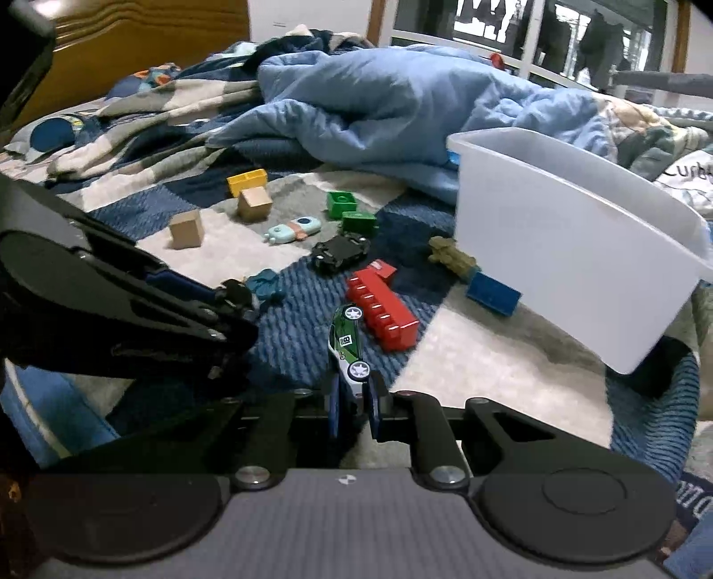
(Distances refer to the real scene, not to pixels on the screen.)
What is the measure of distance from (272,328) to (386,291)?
0.089 meters

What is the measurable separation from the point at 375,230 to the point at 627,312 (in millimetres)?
265

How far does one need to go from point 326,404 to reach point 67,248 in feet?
0.348

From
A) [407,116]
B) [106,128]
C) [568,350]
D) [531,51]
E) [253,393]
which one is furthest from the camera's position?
[531,51]

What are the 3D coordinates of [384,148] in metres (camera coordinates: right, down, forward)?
(0.043, -0.199, 0.409)

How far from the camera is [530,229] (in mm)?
252

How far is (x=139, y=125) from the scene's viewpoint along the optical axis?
1.621 feet

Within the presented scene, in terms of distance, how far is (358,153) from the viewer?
1.404 ft

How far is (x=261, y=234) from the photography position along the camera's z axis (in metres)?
0.342

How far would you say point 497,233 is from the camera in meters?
0.285

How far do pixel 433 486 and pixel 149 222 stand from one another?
1.309 ft

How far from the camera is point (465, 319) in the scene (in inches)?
10.77

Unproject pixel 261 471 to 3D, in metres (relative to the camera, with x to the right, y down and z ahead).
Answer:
(-0.018, 0.034, 0.057)

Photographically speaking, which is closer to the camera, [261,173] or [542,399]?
[542,399]

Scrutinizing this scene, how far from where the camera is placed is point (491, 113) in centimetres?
37.1

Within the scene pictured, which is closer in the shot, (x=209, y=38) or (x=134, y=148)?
(x=134, y=148)

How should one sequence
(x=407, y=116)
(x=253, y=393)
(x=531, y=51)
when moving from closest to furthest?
1. (x=253, y=393)
2. (x=407, y=116)
3. (x=531, y=51)

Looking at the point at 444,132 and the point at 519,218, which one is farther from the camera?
the point at 444,132

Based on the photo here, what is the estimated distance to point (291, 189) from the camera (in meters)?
0.437

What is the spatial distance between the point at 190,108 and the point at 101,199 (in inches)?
12.91

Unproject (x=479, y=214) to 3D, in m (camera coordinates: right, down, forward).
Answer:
(0.121, -0.080, 0.293)

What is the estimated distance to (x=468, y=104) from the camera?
377mm

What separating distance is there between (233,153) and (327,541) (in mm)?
544
